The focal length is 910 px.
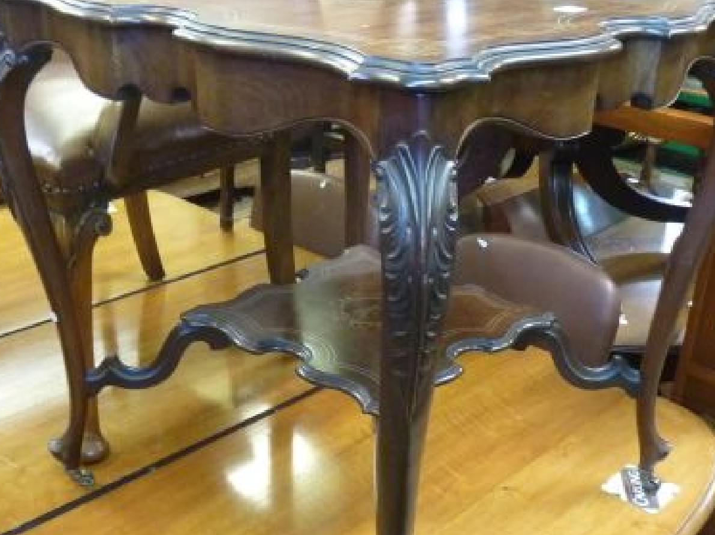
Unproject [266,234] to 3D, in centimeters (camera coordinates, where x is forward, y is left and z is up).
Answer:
(152, 15, 5)

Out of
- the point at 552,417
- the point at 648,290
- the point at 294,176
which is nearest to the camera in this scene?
the point at 552,417

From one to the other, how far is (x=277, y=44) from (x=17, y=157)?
1.42 feet

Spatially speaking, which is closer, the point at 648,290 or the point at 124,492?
the point at 124,492

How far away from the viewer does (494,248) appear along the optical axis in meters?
1.42

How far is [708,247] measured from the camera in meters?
1.03

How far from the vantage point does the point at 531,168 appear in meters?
2.32

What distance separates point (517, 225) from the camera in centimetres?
179

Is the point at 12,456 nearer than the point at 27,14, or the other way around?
the point at 27,14

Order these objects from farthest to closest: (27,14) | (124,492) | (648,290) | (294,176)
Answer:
(294,176) → (648,290) → (124,492) → (27,14)

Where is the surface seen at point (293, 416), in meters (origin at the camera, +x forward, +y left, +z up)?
(1.29, 0.09, -0.21)

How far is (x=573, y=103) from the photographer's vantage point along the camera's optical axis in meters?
0.73

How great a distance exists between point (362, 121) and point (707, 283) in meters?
0.73

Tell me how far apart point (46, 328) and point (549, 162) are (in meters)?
0.95

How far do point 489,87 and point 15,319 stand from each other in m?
1.13

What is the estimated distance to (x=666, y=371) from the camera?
4.90ft

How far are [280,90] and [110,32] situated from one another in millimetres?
196

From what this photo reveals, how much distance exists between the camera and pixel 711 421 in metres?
1.27

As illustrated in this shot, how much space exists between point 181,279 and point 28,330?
32cm

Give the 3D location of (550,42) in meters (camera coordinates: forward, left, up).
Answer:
(0.70, -0.15, 0.17)

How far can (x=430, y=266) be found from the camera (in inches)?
24.8

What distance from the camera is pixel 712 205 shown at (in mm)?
990

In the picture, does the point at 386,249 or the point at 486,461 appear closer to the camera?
the point at 386,249
